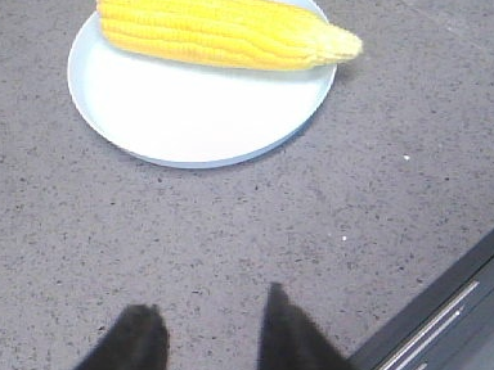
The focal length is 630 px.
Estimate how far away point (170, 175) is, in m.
0.398
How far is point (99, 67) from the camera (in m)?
0.445
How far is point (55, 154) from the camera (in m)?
0.413
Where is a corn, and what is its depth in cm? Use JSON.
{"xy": [184, 22], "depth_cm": 40.7}
